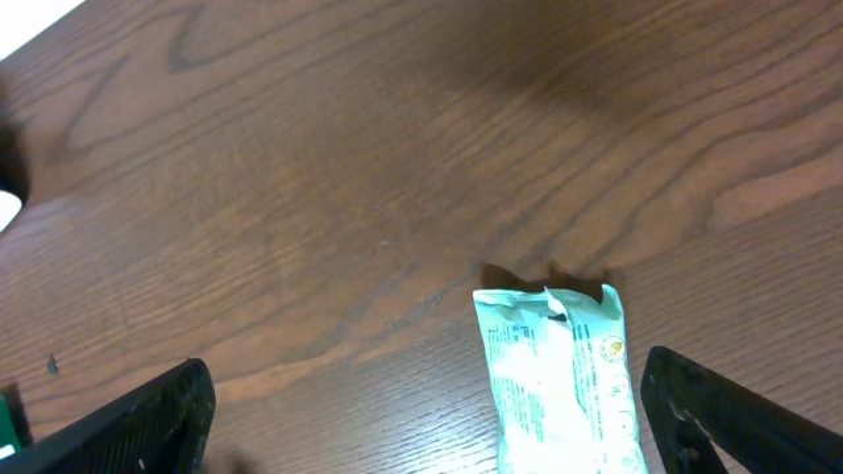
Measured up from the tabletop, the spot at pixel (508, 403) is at 2 cm.
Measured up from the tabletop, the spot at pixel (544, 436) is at 2 cm.
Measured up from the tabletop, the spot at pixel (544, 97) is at 0 cm.
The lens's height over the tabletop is 26 cm.
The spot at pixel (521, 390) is 2 cm above the tabletop.
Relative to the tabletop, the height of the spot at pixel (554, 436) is 2 cm.
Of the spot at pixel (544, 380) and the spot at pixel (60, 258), the spot at pixel (60, 258) is lower.
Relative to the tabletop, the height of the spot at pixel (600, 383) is 3 cm.
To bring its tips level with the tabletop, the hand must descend 16 cm.
